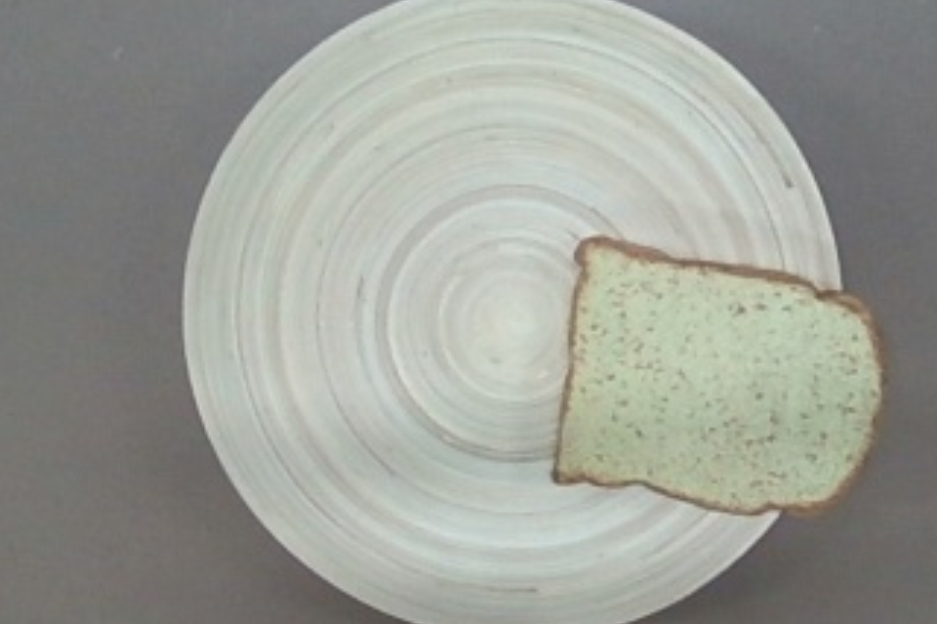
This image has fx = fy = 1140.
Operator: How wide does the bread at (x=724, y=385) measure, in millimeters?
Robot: roughly 137 millimeters
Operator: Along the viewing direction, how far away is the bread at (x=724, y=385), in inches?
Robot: The camera is 19.8 inches from the bread at (x=724, y=385).
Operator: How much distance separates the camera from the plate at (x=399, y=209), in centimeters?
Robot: About 52.3 centimeters.
